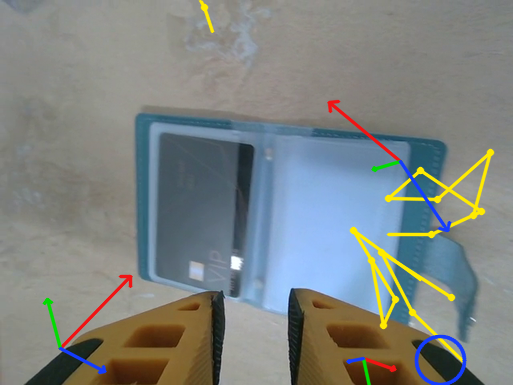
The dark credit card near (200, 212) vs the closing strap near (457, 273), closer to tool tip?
The dark credit card
